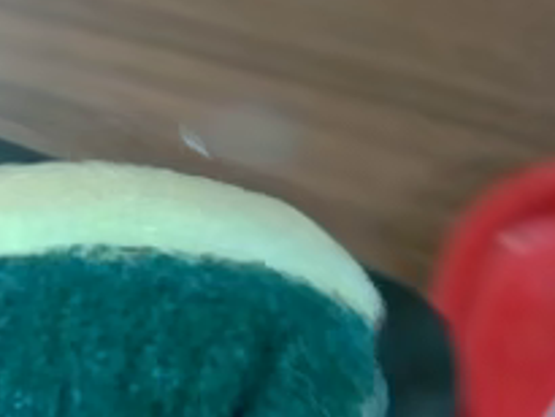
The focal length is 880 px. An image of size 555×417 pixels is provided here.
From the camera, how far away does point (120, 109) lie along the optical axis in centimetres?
28.0

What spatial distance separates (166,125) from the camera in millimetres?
282

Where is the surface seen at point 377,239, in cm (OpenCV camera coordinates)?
(2.9, 1.0, 28.7)

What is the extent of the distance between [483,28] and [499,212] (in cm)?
7.0

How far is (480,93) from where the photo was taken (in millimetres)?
310

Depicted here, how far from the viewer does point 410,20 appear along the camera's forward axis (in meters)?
0.312

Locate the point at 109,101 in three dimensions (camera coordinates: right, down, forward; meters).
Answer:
(-0.054, -0.034, 0.280)

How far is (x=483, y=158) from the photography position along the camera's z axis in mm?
303

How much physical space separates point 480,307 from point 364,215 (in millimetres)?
44

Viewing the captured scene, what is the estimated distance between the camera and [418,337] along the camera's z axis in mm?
246

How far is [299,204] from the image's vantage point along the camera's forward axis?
284 mm

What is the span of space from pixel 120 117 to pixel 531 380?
0.147 metres

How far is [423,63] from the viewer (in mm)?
308

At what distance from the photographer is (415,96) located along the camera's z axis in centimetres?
30.4

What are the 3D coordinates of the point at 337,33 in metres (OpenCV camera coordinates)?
(0.018, -0.057, 0.305)
